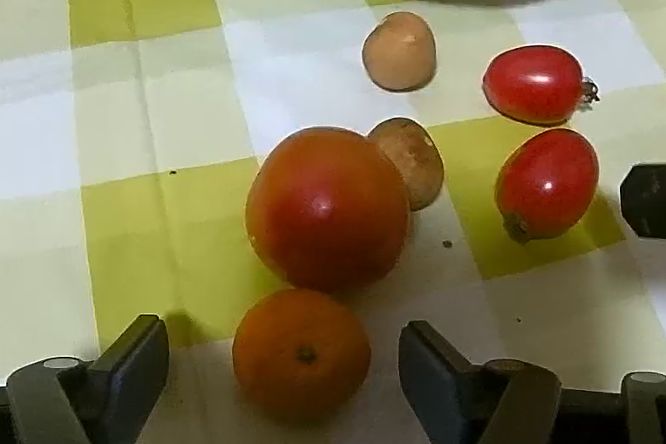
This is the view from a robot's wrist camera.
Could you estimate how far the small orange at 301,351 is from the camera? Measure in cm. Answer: 14.8 cm
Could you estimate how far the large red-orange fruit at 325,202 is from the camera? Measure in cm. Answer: 15.3 cm
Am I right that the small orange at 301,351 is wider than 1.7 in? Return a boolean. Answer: false
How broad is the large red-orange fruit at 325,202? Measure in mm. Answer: 41 mm
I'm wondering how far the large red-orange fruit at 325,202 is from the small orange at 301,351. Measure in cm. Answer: 3.5 cm
